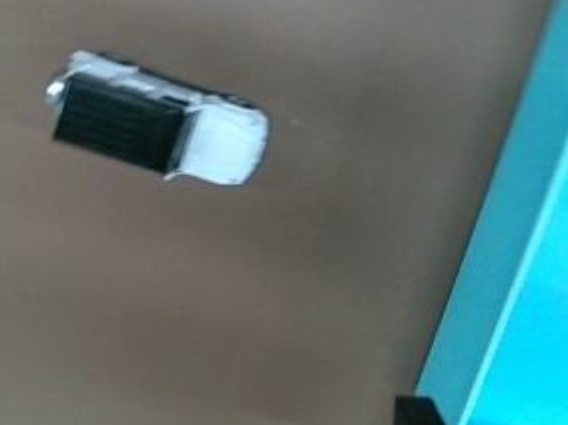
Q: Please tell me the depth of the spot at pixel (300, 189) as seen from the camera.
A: The camera is 51 centimetres from the spot at pixel (300, 189).
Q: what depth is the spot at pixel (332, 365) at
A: Estimated at 56 centimetres.
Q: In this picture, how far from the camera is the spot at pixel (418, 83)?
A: Roughly 49 centimetres.
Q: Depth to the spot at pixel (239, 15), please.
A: The camera is 47 centimetres from the spot at pixel (239, 15).
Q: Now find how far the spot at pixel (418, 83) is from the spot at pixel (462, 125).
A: 4 centimetres
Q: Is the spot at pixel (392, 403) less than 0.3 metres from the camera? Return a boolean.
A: false
